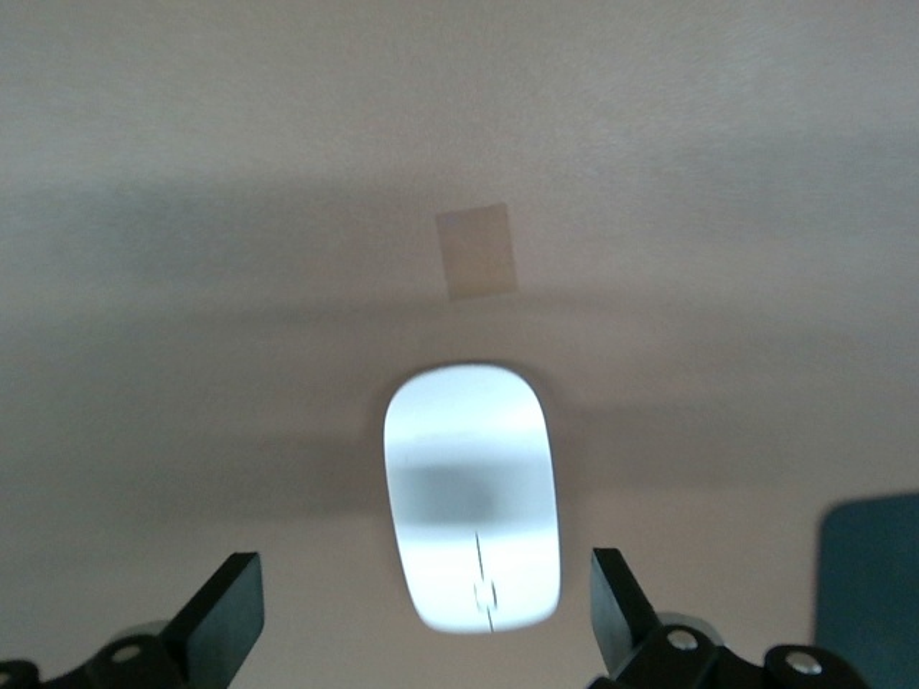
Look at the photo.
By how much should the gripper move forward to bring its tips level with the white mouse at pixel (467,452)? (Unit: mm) About 42 mm along the axis.
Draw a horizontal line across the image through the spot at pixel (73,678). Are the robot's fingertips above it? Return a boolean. True.
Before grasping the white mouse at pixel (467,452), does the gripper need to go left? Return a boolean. False
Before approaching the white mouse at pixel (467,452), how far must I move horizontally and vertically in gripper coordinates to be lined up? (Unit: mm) Shift 11 mm to the right and 21 mm up.
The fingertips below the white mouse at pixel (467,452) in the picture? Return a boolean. True.
